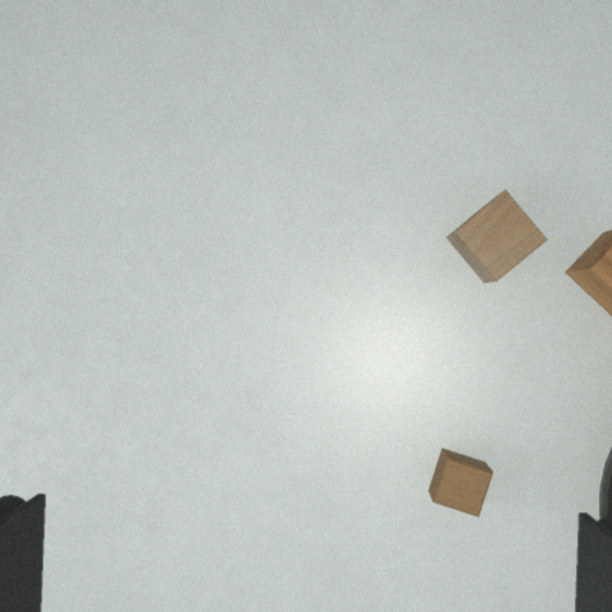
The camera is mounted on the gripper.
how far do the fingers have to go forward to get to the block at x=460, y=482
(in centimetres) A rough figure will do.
About 29 centimetres along the axis.
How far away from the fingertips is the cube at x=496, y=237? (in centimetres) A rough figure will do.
The fingertips are 31 centimetres from the cube at x=496, y=237.
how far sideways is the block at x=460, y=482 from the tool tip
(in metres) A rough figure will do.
Roughly 0.09 metres to the right.
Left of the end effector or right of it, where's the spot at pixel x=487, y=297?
Right for the spot at pixel x=487, y=297.
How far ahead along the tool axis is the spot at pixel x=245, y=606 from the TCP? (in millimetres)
About 325 millimetres along the axis.
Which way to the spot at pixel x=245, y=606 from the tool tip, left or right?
The spot at pixel x=245, y=606? left.
